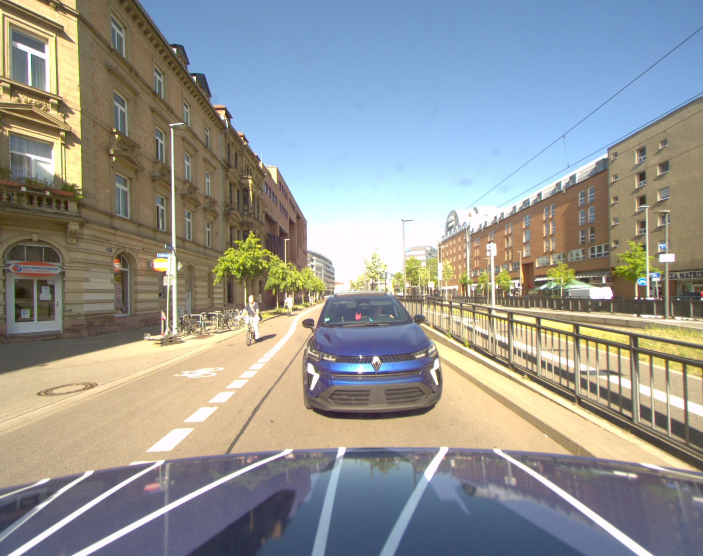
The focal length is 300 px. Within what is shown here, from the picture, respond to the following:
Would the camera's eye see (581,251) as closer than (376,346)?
No

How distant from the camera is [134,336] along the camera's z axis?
1255 centimetres

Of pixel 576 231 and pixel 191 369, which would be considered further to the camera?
pixel 576 231

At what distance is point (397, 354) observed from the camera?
3539 mm

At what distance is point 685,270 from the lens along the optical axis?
32202 mm

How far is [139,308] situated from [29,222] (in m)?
5.68

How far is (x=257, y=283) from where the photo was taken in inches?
1303

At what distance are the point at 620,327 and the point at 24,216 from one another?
2280cm

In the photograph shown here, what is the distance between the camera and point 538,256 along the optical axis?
5522cm

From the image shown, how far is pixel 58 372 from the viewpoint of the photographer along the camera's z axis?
6953 mm

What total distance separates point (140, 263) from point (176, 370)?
10516 millimetres

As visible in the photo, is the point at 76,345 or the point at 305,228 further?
the point at 305,228

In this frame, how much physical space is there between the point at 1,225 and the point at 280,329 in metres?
10.9

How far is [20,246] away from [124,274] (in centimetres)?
437

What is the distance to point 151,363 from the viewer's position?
7.84 m

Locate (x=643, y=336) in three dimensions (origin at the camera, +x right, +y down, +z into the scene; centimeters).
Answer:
(999, 204, 1060)

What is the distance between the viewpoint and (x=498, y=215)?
6967 cm

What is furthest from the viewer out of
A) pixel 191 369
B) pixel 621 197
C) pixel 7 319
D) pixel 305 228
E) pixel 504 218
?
pixel 305 228

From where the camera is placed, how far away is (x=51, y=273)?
10809 mm

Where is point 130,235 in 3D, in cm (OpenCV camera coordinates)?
(-1066, -203, 1437)

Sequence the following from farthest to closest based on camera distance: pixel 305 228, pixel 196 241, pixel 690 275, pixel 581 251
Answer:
pixel 305 228 → pixel 581 251 → pixel 690 275 → pixel 196 241

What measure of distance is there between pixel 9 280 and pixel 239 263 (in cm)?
1091

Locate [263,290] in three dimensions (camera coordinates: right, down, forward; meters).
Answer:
(-10.97, 1.65, 36.95)
